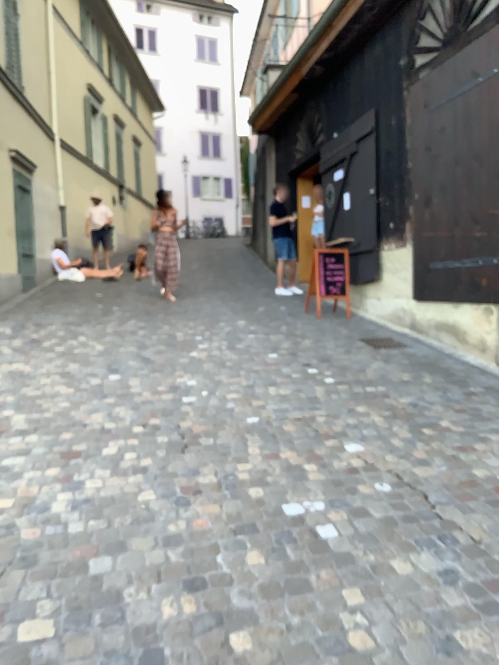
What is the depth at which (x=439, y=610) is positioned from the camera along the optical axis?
1922mm

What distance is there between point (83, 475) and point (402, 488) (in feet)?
5.26

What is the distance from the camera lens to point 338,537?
2340 millimetres

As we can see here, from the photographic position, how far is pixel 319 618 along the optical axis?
6.16 feet

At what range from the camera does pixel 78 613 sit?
1882 millimetres

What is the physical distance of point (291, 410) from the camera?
3885 mm

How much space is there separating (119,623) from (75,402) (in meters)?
2.34

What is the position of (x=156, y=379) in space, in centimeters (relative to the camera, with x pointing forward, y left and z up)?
(458, 75, -44)

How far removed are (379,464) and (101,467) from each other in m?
1.48

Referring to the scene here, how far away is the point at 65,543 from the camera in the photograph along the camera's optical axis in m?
2.28

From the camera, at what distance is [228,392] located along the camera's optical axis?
4273mm

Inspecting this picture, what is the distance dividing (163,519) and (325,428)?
1.40m

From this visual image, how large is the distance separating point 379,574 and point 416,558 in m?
0.19

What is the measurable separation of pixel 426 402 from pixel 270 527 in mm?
2028

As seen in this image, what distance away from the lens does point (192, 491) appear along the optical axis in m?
2.72

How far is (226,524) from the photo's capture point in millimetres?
2430

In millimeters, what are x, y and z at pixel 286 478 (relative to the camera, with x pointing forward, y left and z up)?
(2877, -191, -781)

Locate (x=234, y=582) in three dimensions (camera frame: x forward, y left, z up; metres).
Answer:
(2.05, 0.05, -0.94)
